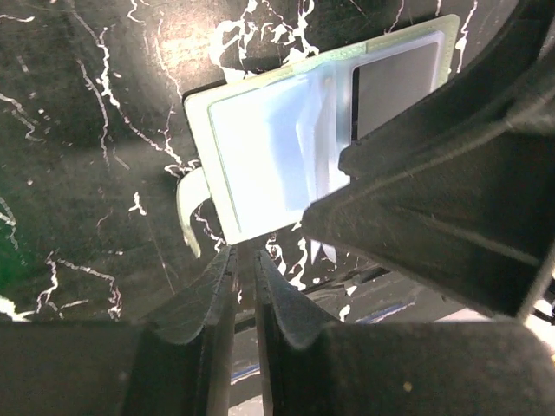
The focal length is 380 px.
From the look of it, the spot at pixel column 196, row 21 is 6 inches from the camera.
In this image, the depth of the spot at pixel column 371, row 276 is roughly 14 inches.
From the viewpoint of this photo, the spot at pixel column 77, row 244 is 8 inches away.
The spot at pixel column 56, row 220 appears at a camera distance of 8 inches.
Measured point to point, the spot at pixel column 56, row 220 and the spot at pixel column 231, row 74 are 5 inches apart.
Comparing the spot at pixel column 52, row 247 with the spot at pixel column 522, row 243, the nearer to the camera is the spot at pixel column 522, row 243.
In the real scene, the spot at pixel column 522, row 243 and the spot at pixel column 371, row 276 are separated by 10 inches, point to point.
